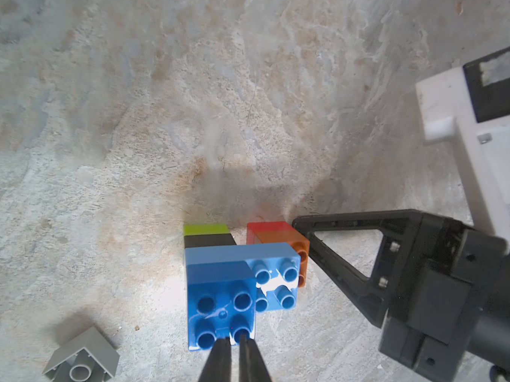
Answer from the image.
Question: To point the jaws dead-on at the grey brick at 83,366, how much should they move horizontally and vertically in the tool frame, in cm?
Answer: You'd move 10.0 centimetres left and 7.5 centimetres down.

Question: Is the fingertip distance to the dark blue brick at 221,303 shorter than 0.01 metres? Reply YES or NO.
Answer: NO

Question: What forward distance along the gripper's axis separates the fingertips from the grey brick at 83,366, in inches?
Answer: Approximately 1.6 inches.

